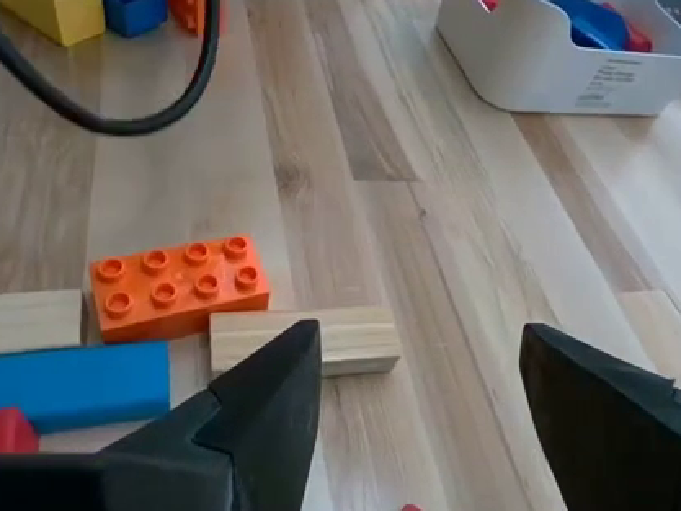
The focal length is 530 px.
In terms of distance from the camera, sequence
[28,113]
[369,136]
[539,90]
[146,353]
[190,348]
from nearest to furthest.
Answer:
[146,353], [190,348], [28,113], [369,136], [539,90]

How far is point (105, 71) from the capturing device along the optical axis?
0.310 metres

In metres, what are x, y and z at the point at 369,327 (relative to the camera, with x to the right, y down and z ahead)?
(0.013, 0.030, 0.221)

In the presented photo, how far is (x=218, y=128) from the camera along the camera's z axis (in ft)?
0.983

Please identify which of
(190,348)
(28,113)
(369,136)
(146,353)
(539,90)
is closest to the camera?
(146,353)

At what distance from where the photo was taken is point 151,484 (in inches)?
1.86

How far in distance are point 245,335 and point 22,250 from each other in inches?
4.10

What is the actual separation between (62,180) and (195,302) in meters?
0.104

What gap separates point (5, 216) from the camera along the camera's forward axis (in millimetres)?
238

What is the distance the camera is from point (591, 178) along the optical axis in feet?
1.129

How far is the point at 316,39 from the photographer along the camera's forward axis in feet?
1.236

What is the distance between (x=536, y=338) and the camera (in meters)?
0.095

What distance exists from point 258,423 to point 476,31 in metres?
0.356

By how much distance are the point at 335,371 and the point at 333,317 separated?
0.86 inches

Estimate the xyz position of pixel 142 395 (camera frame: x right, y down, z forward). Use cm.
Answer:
(-6.8, 4.8, 18.7)

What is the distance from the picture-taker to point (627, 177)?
354 millimetres

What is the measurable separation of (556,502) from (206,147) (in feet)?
0.777

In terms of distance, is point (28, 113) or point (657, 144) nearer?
point (28, 113)

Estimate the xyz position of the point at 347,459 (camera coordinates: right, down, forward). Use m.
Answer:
(0.003, 0.077, 0.202)

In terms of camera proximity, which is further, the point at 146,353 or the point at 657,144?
the point at 657,144

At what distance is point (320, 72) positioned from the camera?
35.4cm

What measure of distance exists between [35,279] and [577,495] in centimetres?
21.6

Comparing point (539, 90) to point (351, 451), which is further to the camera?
point (539, 90)
